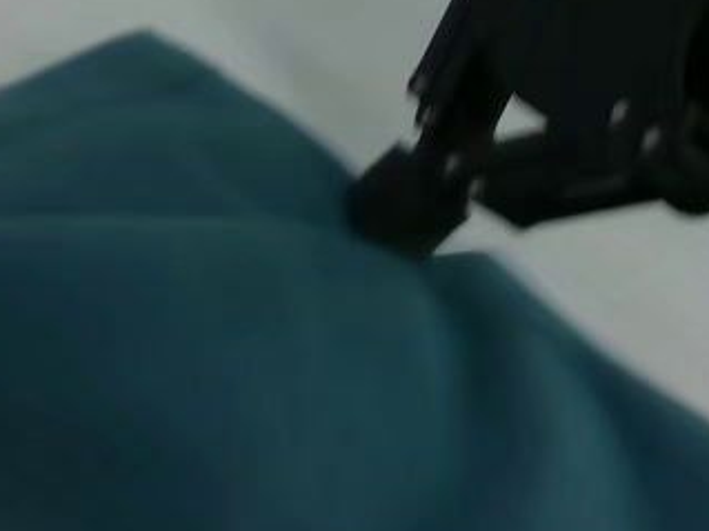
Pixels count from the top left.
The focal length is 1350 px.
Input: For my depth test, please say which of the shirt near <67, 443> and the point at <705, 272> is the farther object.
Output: point at <705, 272>
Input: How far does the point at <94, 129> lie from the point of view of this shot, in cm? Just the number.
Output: 33
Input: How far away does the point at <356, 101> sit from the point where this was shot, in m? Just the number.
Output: 0.41
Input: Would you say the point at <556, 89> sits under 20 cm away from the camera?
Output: Nope.
